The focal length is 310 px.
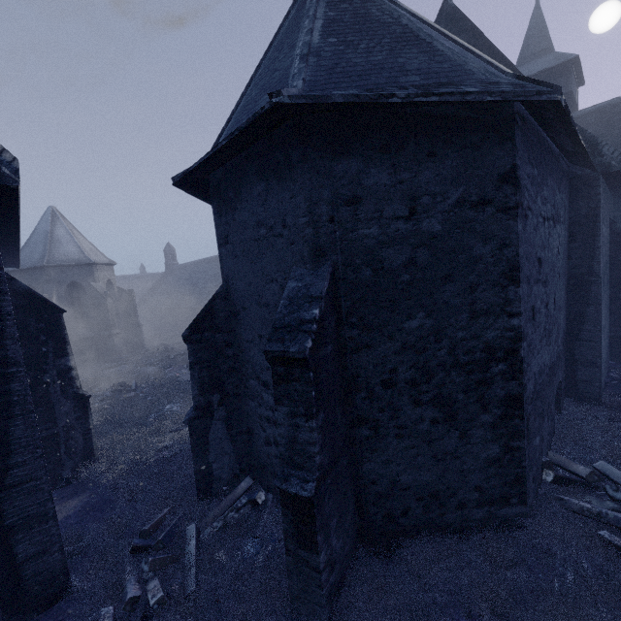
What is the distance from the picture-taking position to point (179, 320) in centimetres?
3812

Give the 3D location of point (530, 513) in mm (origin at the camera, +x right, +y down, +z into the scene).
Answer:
(3965, 3667, 5602)

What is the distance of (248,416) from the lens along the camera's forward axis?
702cm

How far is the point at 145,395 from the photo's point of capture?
15328mm

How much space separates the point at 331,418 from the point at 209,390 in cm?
333

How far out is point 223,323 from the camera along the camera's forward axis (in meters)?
6.75

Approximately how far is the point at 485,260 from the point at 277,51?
5.64 metres

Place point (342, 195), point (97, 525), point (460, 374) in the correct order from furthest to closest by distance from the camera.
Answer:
point (97, 525), point (460, 374), point (342, 195)

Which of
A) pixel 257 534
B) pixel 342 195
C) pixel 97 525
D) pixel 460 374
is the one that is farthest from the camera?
pixel 97 525

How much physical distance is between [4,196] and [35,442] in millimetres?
4121

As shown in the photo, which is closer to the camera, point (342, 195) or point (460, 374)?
point (342, 195)

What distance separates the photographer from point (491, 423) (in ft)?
17.2

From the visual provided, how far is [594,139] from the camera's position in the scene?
833 cm

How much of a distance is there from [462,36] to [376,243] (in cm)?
1050

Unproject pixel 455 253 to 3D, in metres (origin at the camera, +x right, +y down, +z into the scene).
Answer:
(2.28, -0.89, 4.89)

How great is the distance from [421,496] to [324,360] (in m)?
3.10

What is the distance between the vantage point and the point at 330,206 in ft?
15.4

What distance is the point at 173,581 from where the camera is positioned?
5.05 m

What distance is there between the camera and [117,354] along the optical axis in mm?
23172

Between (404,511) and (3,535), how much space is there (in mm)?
6367

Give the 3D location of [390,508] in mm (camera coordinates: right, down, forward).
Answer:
(1365, 3383, 5293)

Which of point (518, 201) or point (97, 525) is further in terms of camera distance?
point (97, 525)

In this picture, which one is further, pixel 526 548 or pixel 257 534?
pixel 257 534
